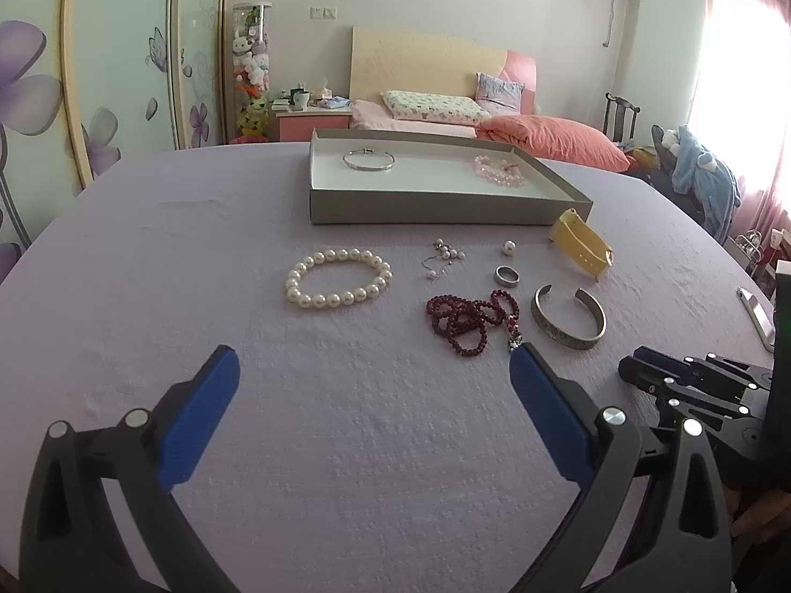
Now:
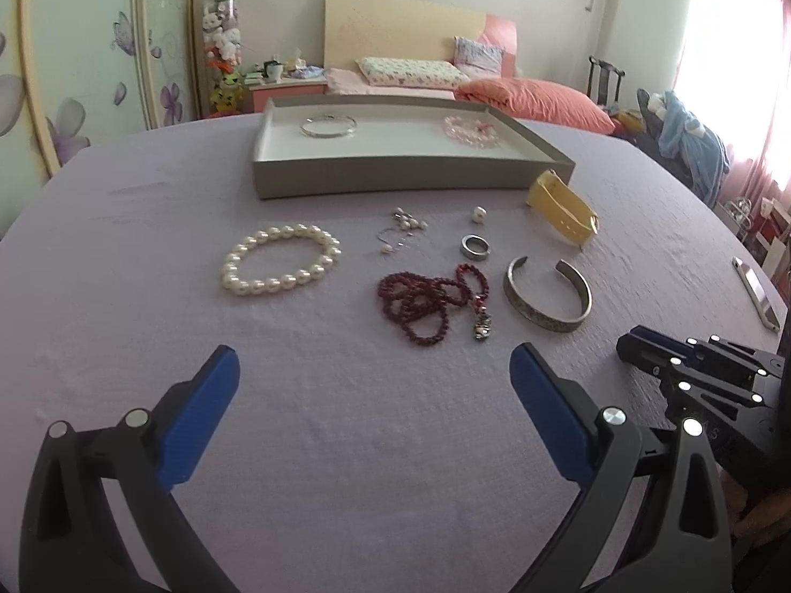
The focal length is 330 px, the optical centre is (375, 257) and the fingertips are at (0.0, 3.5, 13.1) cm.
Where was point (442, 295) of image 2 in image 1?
[481, 315]
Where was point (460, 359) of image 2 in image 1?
[497, 369]
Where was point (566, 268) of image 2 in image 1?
[584, 296]
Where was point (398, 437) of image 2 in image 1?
[448, 431]
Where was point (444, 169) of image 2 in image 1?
[478, 206]
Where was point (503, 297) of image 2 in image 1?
[531, 318]
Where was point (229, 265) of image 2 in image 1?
[292, 281]
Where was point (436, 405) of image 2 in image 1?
[479, 405]
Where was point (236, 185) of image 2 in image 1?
[287, 209]
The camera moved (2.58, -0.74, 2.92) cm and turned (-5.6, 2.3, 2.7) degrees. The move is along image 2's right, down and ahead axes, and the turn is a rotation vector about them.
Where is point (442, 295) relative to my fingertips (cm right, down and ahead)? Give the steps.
Same point in image 1: (481, 315)
Lens distortion: too large to triangulate
Depth ≈ 19.0 cm
Right of the camera = (x − centre x) × depth / focal length = (442 − 375) × 19.0 / 330 = 3.9 cm
Down from the camera = (y − centre y) × depth / focal length = (295 − 257) × 19.0 / 330 = 2.2 cm
From the fingertips = (right, down, depth) − fingertips = (3.9, 2.2, 19.0) − (0.0, 3.5, 13.1) = (3.9, -1.3, 5.9) cm
If I closed now, would that point be between the fingertips? no
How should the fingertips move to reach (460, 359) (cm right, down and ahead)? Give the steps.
Same point in image 1: (497, 369)
Lens distortion: too large to triangulate
Depth ≈ 16.6 cm
Right of the camera ≈ 4.5 cm
Down from the camera ≈ 5.4 cm
From the fingertips = (right, down, depth) − fingertips = (4.5, 5.4, 16.6) − (0.0, 3.5, 13.1) = (4.5, 1.9, 3.5) cm
If I closed now, would that point be between the fingertips? no
